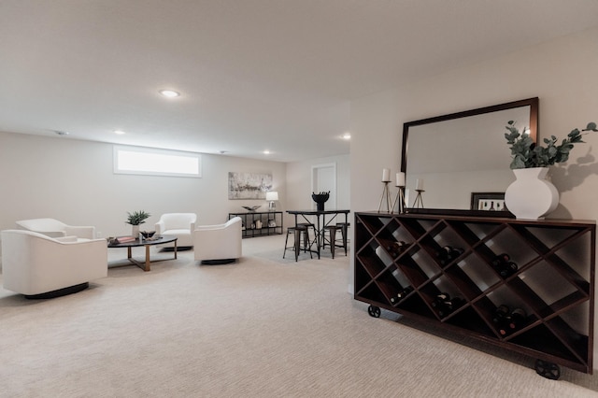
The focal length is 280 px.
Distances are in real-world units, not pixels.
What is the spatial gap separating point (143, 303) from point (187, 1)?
2794 mm

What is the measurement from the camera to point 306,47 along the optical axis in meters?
2.14

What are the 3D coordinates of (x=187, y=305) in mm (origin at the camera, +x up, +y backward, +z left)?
(-1094, -2906, 1142)

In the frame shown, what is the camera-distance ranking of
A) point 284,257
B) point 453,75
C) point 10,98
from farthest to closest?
point 284,257 > point 10,98 > point 453,75

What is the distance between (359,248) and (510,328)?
1.27 metres

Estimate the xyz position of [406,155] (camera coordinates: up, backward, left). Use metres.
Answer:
(0.42, -2.78, -1.05)

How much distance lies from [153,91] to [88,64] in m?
0.66

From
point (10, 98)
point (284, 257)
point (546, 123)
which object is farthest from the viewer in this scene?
point (284, 257)

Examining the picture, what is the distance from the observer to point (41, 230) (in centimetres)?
476

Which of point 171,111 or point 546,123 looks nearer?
point 546,123

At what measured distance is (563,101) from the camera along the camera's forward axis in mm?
1975

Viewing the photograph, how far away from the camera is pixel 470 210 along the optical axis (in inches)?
91.1

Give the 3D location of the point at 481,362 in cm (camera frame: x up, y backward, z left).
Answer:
(-111, -192, -123)

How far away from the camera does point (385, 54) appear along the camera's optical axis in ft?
7.38

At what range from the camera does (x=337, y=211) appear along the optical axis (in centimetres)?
512

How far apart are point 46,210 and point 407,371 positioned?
6.57 meters

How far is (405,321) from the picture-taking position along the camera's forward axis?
8.41 feet

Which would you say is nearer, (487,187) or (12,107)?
(487,187)

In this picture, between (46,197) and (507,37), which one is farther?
(46,197)

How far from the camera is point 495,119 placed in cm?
225

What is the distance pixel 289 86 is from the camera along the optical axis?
293 cm

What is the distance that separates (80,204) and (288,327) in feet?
18.0

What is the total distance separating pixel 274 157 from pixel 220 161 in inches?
59.7
